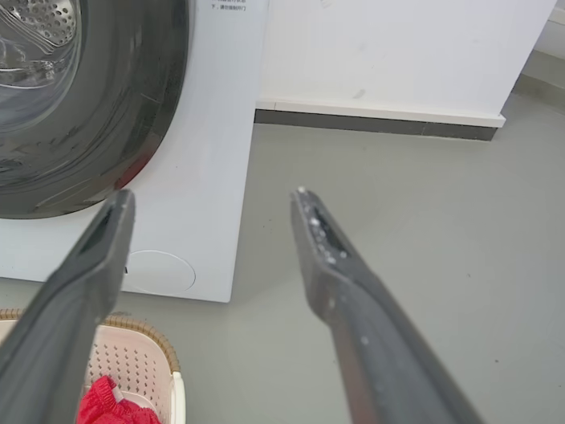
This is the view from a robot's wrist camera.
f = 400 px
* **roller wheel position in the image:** Not in the image.
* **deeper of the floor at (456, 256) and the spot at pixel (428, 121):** spot at pixel (428, 121)
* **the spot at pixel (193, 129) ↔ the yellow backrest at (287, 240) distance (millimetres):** Can't see any yellow backrest.
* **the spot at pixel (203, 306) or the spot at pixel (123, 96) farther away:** spot at pixel (203, 306)
